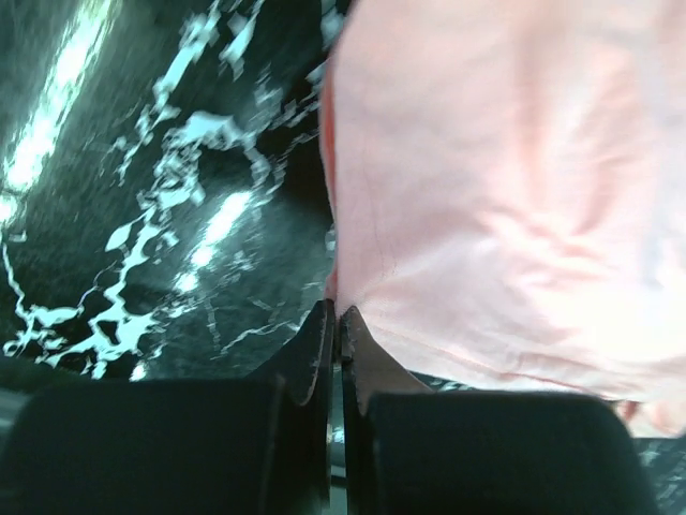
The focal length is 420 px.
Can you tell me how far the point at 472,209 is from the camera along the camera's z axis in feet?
0.805

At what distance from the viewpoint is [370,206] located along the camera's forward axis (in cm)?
22.9

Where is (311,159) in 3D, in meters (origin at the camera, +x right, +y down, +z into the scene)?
(-0.017, -0.051, 0.211)

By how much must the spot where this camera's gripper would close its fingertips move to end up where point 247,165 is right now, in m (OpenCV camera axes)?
(-0.045, -0.066, 0.054)

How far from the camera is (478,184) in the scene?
0.239 meters

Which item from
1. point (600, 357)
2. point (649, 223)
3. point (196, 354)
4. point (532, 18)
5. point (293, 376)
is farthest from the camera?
point (600, 357)

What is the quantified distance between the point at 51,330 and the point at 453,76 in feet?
0.789

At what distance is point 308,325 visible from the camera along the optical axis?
0.400 ft

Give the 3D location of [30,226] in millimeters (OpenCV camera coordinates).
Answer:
(-140, -15, 185)

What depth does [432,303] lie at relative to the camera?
26.9cm

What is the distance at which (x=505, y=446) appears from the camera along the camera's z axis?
31 millimetres

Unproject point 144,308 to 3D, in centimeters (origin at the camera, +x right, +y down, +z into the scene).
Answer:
(-10.6, 2.5, 21.9)

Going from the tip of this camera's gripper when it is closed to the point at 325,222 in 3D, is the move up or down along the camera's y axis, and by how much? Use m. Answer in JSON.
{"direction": "up", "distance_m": 0.041}

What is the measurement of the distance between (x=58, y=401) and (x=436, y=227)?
8.99 inches

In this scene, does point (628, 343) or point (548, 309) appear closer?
point (548, 309)

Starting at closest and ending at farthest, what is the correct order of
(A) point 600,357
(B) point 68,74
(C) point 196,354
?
(B) point 68,74 < (C) point 196,354 < (A) point 600,357

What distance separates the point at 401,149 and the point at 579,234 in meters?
0.140

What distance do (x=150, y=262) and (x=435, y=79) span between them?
17.0cm

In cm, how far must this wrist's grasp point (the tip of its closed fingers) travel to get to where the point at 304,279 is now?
9.6

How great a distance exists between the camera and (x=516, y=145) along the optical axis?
0.235 m

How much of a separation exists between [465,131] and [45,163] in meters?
0.200

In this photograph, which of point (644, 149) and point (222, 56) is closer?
point (222, 56)

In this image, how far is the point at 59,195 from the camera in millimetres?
183

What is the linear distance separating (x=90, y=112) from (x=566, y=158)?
0.249 m

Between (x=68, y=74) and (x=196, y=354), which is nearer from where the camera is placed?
(x=68, y=74)

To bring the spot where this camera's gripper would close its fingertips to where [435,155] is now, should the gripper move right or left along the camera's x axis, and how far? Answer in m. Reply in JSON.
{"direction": "right", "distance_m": 0.051}

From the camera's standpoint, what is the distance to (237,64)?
18.2cm
